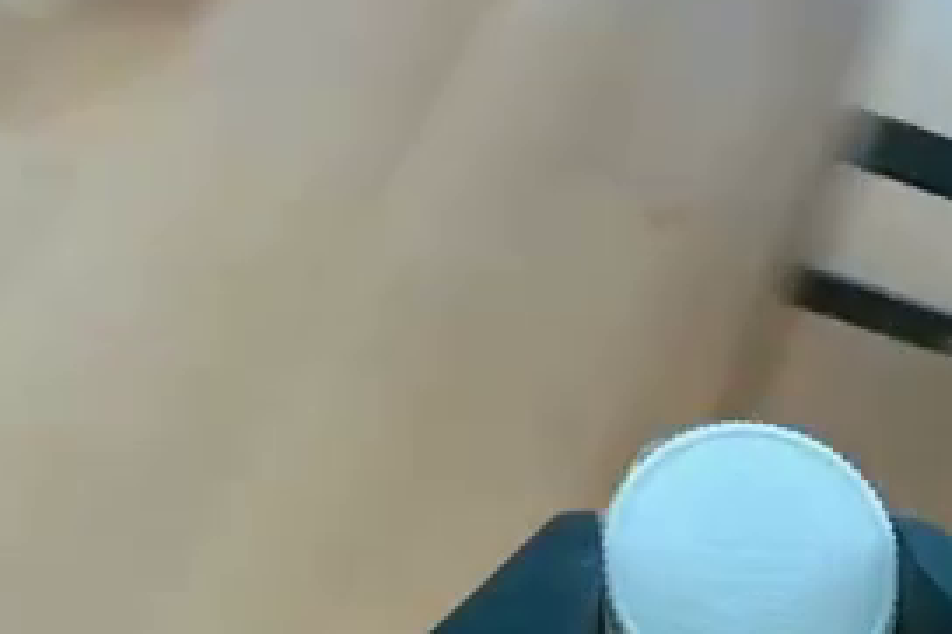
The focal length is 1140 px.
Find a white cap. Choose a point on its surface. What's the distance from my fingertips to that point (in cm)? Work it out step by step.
Where the fingertips would meet: at (752, 591), depth ≈ 11.0 cm
White cap: at (750, 527), depth ≈ 10.0 cm
Ahead = object depth - fingertip depth = 10.0 - 11.0 = -1.0 cm
Right of the fingertips ≈ -0.1 cm
Down from the fingertips ≈ -0.7 cm
Total distance = √(ahead² + right² + down²) = √((-1.0)² + (-0.1)² + (-0.7)²) = 1.2 cm
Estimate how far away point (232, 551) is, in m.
0.312
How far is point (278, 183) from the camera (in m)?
0.377
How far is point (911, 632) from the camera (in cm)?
9.4
